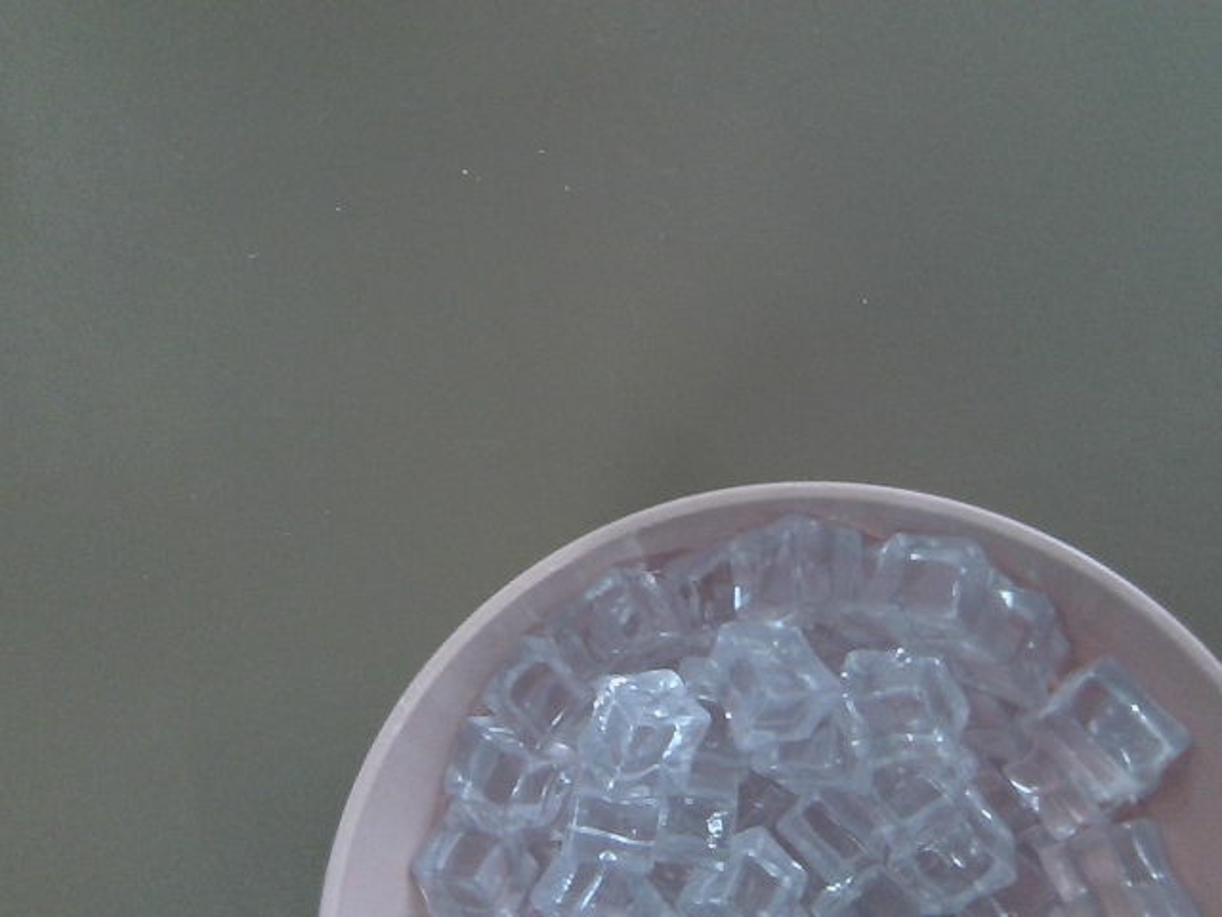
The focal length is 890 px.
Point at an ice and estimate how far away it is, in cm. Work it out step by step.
Position in the image: (642, 734)
Edges: (619, 794), (667, 671)
Span in the image = √((667 - 619)² + (794 - 671)²) = 132 px
Real span ≈ 3.3 cm
Distance = focal length × real span / span in the image = 890 × 3.3 / 132 = 22.2 cm
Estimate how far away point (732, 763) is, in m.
0.222
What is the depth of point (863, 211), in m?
0.273
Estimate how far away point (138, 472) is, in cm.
28.8
